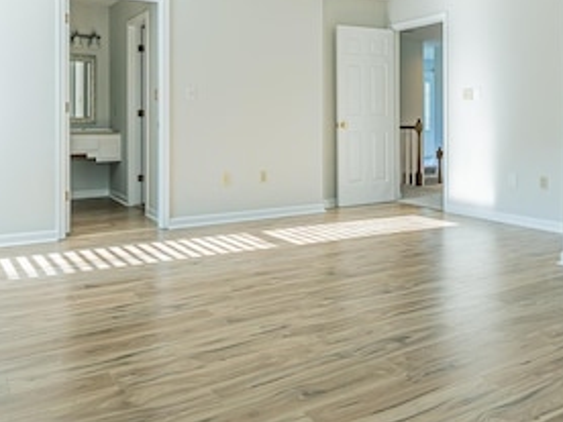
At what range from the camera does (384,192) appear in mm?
7131

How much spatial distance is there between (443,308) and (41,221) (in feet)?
11.2

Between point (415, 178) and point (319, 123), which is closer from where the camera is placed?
point (319, 123)

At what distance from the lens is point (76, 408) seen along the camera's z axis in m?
2.23

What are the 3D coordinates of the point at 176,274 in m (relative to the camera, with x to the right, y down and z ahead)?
(-0.70, 0.40, 4.03)

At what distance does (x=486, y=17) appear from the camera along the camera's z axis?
5.66 m

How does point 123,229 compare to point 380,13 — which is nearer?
point 123,229

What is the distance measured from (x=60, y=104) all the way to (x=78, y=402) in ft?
10.7

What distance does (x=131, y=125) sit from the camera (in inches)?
262

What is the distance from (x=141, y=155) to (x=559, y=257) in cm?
440

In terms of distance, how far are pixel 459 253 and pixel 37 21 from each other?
12.7 ft

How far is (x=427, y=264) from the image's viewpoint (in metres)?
4.20

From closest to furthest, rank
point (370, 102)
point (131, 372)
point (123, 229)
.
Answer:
point (131, 372)
point (123, 229)
point (370, 102)

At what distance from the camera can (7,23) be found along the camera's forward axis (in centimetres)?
460

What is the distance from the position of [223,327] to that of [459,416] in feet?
4.23

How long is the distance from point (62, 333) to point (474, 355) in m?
1.92

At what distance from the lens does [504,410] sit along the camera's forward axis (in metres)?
2.16

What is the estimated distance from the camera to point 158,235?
5297 mm

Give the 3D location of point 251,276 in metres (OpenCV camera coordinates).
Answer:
(-0.19, 0.40, 3.96)

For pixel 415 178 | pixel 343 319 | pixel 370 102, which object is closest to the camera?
pixel 343 319

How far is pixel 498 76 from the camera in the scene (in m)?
5.64

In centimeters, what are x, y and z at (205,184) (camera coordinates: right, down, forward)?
(-74, -29, 576)

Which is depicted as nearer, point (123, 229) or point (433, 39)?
point (123, 229)
